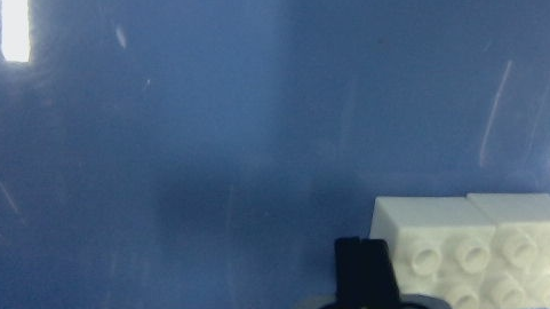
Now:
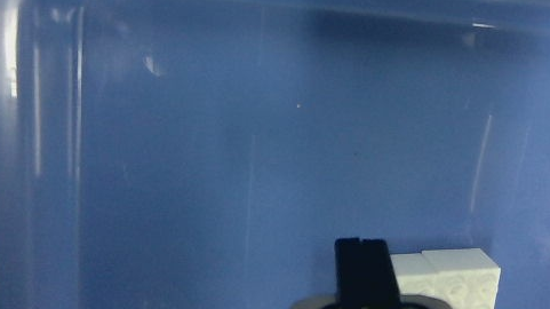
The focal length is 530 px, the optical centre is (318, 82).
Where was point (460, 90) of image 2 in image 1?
out of view
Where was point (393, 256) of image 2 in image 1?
[430, 201]
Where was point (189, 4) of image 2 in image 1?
out of view
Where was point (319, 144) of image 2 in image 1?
[326, 27]
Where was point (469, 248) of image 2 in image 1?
[534, 194]
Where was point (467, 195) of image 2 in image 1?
[537, 116]
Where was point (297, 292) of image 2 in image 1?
[289, 249]
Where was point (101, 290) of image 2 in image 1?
out of view
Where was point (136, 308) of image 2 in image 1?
[44, 266]
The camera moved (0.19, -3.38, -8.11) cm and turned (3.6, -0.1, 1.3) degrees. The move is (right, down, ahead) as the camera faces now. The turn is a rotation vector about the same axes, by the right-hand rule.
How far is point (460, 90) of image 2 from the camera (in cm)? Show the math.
In image 1: out of view, so can't triangulate
Estimated depth ≈ 24.6 cm
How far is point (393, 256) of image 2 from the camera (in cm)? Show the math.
In image 1: (430, 201)
Lens distortion: small
Without the rotation = (430, 201) rotated by (-3.6, 0.1, -1.3) degrees = (436, 234)
Shift in x = 436 - 393 = 43 px
Pixels from centre = 436 - 318 = 118 px
Depth = (focal length × move right - pixels from centre × move ahead) / shift = (530 × 0.19 - 118 × (-8.11)) / 43 = (100.7 - (-956.98)) / 43 = 1057.68 / 43 = 24.6 cm
